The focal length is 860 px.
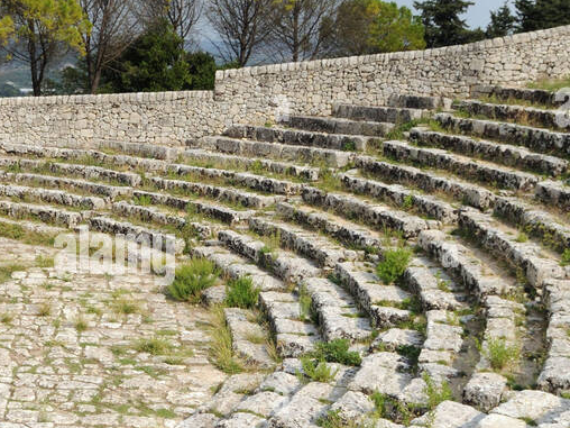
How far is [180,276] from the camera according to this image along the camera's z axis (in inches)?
534

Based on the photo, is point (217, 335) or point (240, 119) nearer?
point (217, 335)

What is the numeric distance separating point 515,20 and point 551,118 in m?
18.1

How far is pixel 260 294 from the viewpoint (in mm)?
12599

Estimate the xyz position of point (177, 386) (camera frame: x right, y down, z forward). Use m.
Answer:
(-1.24, 2.02, 9.92)

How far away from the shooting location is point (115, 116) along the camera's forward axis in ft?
70.3

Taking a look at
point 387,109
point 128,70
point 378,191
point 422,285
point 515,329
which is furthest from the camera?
point 128,70

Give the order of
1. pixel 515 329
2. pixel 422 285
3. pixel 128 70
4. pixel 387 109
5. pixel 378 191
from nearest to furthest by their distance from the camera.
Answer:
pixel 515 329 → pixel 422 285 → pixel 378 191 → pixel 387 109 → pixel 128 70

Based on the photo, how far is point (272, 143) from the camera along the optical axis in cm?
1982

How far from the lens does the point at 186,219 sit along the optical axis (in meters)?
16.5

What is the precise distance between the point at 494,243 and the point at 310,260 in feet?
9.37

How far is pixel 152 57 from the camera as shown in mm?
32756

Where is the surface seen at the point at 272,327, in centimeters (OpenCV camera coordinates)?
(-18, 152, 1164)

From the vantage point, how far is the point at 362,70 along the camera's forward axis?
20.4 m

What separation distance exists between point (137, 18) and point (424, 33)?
12431mm

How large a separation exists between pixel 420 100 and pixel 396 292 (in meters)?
8.15

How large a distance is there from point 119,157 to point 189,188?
3.27 metres

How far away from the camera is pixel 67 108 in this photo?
21.6m

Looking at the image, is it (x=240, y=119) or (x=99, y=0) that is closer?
(x=240, y=119)

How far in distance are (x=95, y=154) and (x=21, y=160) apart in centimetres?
200

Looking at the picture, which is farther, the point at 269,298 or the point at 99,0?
the point at 99,0

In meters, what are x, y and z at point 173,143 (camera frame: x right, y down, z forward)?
(-2.77, -1.75, 21.39)

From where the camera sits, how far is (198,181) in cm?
1821
